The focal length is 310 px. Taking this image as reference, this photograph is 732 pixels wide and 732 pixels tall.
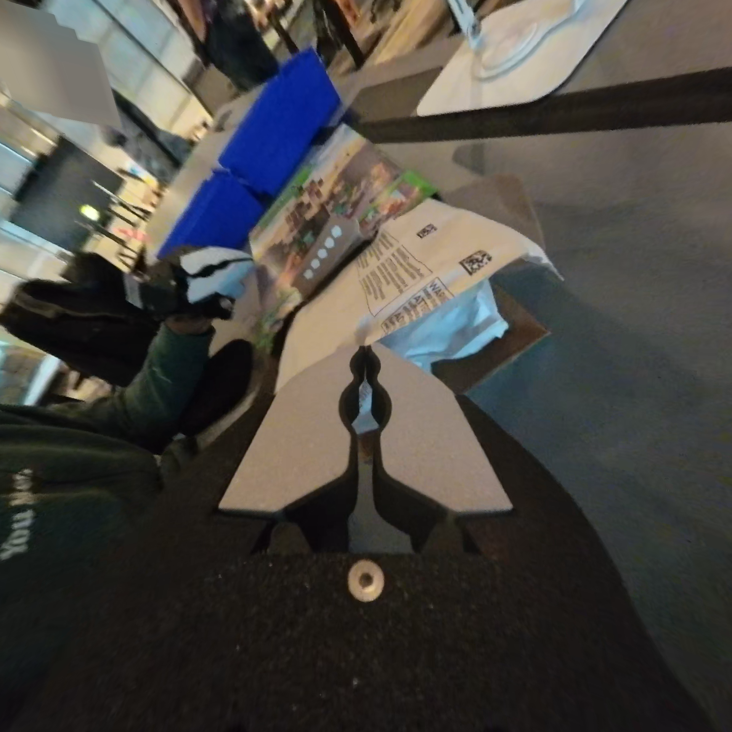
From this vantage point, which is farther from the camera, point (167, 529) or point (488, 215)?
point (488, 215)

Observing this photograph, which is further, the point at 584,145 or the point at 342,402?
the point at 584,145

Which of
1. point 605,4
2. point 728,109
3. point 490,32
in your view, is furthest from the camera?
point 490,32

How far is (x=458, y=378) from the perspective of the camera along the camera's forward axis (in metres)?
0.245

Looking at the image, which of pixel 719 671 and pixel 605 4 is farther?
pixel 605 4

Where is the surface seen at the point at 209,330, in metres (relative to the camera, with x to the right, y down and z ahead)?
(-0.237, -0.054, 0.465)

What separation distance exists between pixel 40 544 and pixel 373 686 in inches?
18.19

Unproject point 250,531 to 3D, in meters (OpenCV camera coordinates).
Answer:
(-0.023, 0.033, 0.060)

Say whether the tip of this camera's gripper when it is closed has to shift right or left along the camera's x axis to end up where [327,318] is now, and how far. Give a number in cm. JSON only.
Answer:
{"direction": "left", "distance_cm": 2.7}

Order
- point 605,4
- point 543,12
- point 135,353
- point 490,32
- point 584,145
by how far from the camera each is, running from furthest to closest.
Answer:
point 135,353
point 490,32
point 543,12
point 605,4
point 584,145

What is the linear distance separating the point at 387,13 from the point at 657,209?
14.090 ft

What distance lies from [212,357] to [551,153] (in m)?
0.541

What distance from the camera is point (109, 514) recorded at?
0.369 meters

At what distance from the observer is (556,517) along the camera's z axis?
6.3cm

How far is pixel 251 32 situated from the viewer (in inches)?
76.03

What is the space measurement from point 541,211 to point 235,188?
64.7 centimetres

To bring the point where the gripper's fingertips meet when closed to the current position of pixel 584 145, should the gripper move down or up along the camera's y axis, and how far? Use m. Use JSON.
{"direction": "up", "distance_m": 0.182}

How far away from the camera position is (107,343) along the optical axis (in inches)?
49.20

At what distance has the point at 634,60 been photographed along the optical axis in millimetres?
267

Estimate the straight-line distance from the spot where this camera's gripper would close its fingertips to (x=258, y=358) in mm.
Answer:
369

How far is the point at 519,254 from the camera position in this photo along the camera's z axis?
138mm

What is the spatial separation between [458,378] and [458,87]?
425 millimetres

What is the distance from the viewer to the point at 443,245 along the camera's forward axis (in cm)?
16.9

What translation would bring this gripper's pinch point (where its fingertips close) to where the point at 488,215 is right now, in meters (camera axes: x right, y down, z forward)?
(0.117, -0.135, 0.149)

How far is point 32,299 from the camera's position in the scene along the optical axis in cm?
116.1

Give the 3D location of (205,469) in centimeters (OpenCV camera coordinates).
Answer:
(-3.8, 2.4, 7.2)

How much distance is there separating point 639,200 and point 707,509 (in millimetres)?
204
